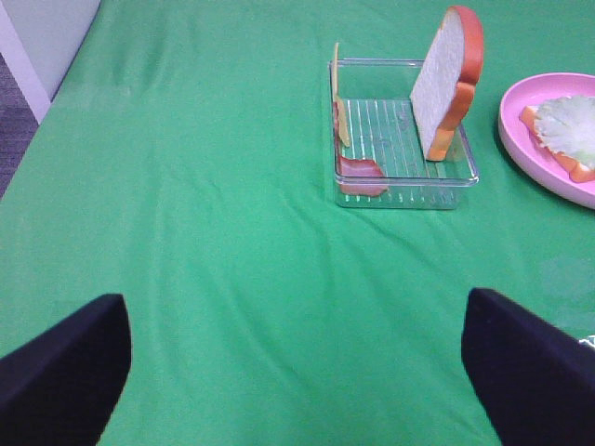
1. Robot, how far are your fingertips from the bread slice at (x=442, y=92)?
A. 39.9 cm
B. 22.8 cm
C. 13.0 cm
A. 39.9 cm
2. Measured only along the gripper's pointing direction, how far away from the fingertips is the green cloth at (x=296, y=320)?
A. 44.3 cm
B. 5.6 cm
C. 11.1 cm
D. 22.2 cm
D. 22.2 cm
